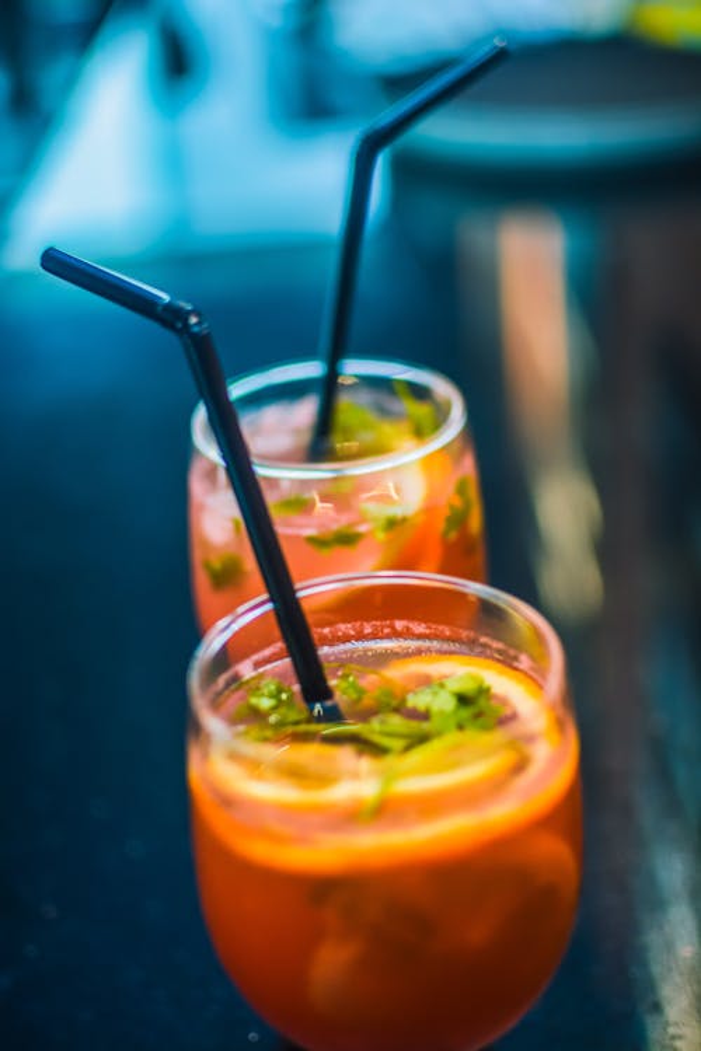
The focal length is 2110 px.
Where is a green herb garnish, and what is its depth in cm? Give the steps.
Location: (389, 725)
Edges: (243, 711), (495, 727)
Size in pixels = sqrt((495 - 243)^2 + (727 - 711)^2) = 253 px
Actual size ≈ 5.3 cm
Distance = focal length * actual size / size in pixels = 2110 * 5.3 / 253 = 44.2 cm
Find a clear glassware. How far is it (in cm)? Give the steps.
Location: (341, 493)
Edges: (189, 519), (473, 449)
Size in pixels = sqrt((473 - 189)^2 + (519 - 449)^2) = 292 px
Actual size ≈ 7.5 cm
Distance = focal length * actual size / size in pixels = 2110 * 7.5 / 292 = 54.2 cm
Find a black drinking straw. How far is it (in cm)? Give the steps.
Location: (230, 454)
Edges: (66, 252), (339, 719)
Size in pixels = sqrt((339 - 66)^2 + (719 - 252)^2) = 541 px
Actual size ≈ 11.4 cm
Distance = focal length * actual size / size in pixels = 2110 * 11.4 / 541 = 44.5 cm
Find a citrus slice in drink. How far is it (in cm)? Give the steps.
Location: (393, 781)
Edges: (219, 798), (558, 739)
Size in pixels = sqrt((558 - 219)^2 + (798 - 739)^2) = 344 px
Actual size ≈ 6.8 cm
Distance = focal length * actual size / size in pixels = 2110 * 6.8 / 344 = 41.7 cm
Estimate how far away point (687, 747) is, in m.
0.561
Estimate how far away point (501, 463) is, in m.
0.728
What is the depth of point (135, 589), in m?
0.667
